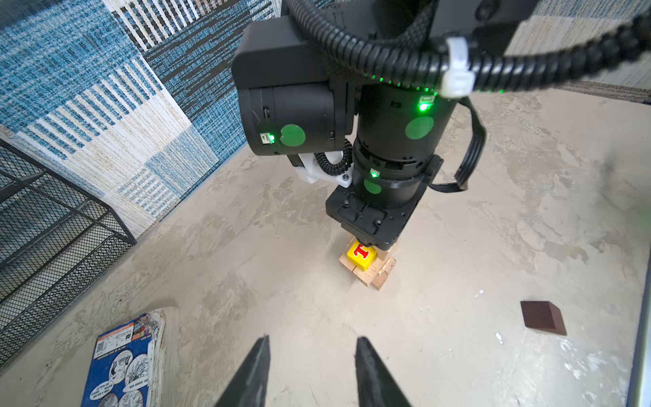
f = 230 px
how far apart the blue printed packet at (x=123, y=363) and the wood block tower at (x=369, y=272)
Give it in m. 0.382 m
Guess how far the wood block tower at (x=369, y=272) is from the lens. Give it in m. 0.304 m
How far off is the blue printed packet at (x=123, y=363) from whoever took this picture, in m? 0.337 m
